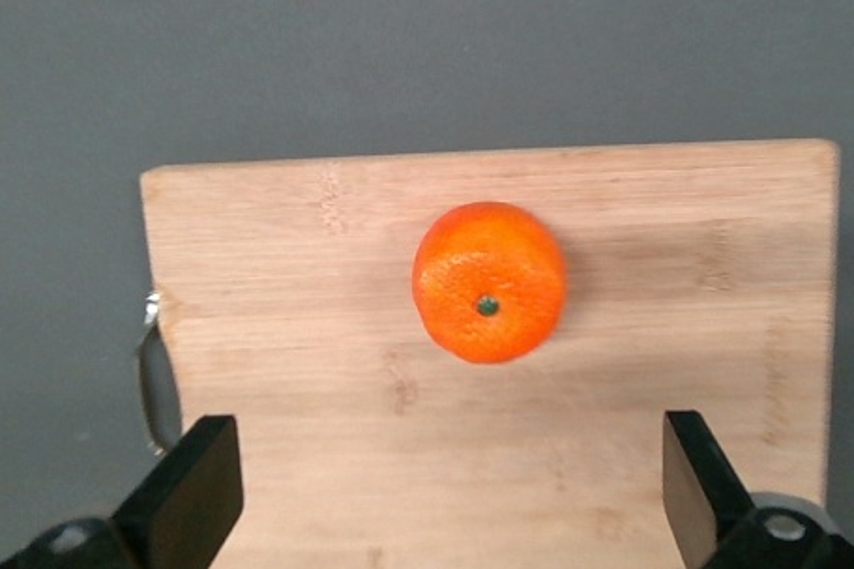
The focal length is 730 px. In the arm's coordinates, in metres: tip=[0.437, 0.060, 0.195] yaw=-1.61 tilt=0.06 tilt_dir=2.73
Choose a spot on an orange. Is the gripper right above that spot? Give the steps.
Orange: pixel (487, 272)
Going straight down, the gripper lands at: (482, 288)
Gap right in the picture ≈ 0.002 m
Gap up in the picture ≈ 0.006 m
Picture right, in the arm's axes = (cos(yaw), sin(yaw)) = (cos(-1.61), sin(-1.61)) = (-0.039, -0.999)
Picture up, in the arm's axes = (-sin(yaw), cos(yaw)) = (0.999, -0.039)
Move = gap right × picture right + gap up × picture up = 0.002 × (-0.039, -0.999) + 0.006 × (0.999, -0.039) = (0.006, -0.002) m
Target = tip + move = (0.437, 0.060) + (0.006, -0.002) = (0.443, 0.058) m
Length of the move = √(0.006² + (-0.002)²) = 0.006 m
Lined up (within 0.02 m)? 0.006 < 0.02, so yes
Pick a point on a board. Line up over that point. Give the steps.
Board: pixel (416, 476)
Going straight down, the gripper lands at: (482, 288)
Gap right in the picture ≈ -0.039 m
Gap up in the picture ≈ -0.116 m
Picture right, in the arm's axes = (cos(yaw), sin(yaw)) = (cos(-1.61), sin(-1.61)) = (-0.039, -0.999)
Picture up, in the arm's axes = (-sin(yaw), cos(yaw)) = (0.999, -0.039)
Move = gap right × picture right + gap up × picture up = -0.039 × (-0.039, -0.999) + (-0.116) × (0.999, -0.039) = (-0.114, 0.043) m
Target = tip + move = (0.437, 0.060) + (-0.114, 0.043) = (0.323, 0.103) m
Length of the move = √((-0.114)² + 0.043²) = 0.122 m
Lined up to begin with (within 0.02 m)? 0.122 ≥ 0.02, so no
